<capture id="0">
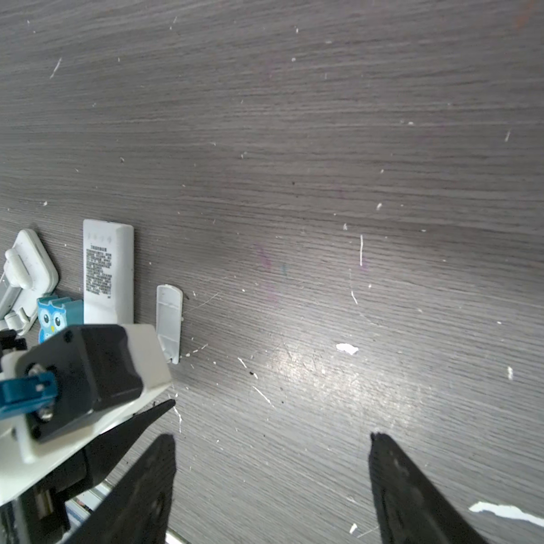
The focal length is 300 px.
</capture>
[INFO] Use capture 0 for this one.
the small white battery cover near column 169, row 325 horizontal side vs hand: left
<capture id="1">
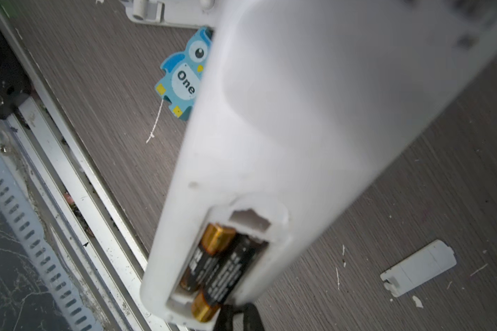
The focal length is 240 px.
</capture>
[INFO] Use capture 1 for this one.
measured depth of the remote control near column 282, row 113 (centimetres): 5
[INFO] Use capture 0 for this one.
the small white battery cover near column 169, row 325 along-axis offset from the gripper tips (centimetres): 14
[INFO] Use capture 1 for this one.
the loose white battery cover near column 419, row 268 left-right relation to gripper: right
